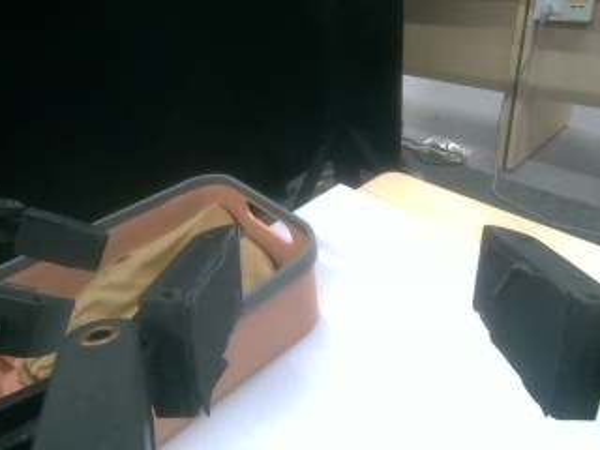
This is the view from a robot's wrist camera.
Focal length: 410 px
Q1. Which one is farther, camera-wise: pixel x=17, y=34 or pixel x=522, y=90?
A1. Pixel x=522, y=90

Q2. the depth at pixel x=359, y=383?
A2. 31.2 cm

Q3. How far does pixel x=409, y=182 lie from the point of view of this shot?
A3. 56.8 cm

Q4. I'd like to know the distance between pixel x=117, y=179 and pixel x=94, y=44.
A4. 34.5 cm

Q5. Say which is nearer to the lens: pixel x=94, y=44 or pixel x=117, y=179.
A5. Pixel x=94, y=44

